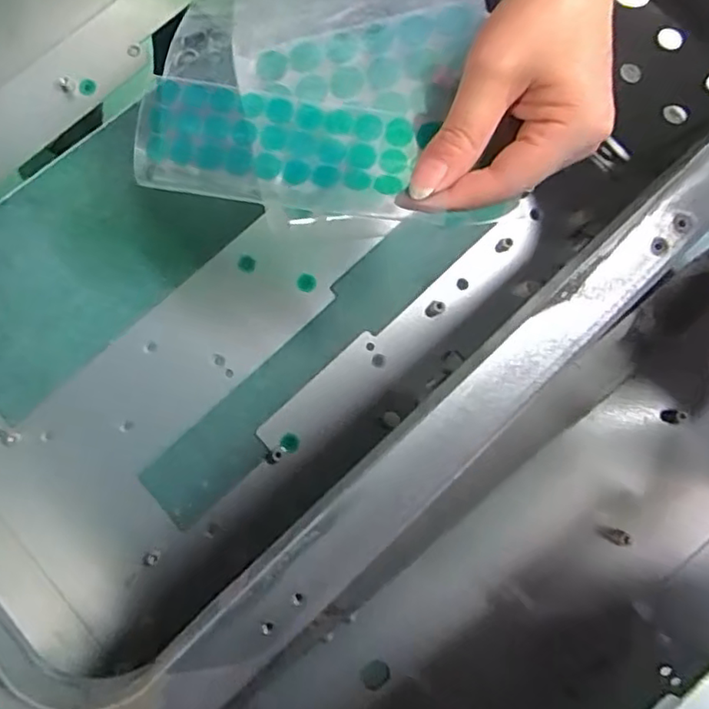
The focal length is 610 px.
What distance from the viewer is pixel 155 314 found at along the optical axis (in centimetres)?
36.8

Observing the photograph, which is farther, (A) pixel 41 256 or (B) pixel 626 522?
(B) pixel 626 522

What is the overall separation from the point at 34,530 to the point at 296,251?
225 mm

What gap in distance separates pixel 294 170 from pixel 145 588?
25.6 cm

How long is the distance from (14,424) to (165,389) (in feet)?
0.30

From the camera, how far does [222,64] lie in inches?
10.56

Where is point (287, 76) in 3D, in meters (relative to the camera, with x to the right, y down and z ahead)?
(-0.031, -0.126, 0.260)

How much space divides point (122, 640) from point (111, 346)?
0.17m

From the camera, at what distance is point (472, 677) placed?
396mm

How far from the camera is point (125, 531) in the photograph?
0.36 m

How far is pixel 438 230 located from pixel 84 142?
239mm

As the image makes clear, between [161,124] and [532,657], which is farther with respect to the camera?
[532,657]

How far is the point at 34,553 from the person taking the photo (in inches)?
13.45

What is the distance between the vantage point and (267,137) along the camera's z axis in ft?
0.83

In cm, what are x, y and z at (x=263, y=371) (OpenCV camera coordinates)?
(-5.8, 0.8, 37.6)

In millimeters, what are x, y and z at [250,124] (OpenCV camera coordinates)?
(-46, -101, 252)

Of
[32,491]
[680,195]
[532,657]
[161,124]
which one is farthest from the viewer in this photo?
[532,657]

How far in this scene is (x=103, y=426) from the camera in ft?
1.18

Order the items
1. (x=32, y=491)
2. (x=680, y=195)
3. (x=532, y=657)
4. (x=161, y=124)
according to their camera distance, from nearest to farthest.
(x=161, y=124) < (x=680, y=195) < (x=32, y=491) < (x=532, y=657)

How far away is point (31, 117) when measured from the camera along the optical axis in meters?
0.36

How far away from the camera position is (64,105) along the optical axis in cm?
37.0

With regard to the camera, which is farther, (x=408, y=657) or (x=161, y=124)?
(x=408, y=657)

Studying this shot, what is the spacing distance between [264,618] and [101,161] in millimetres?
286
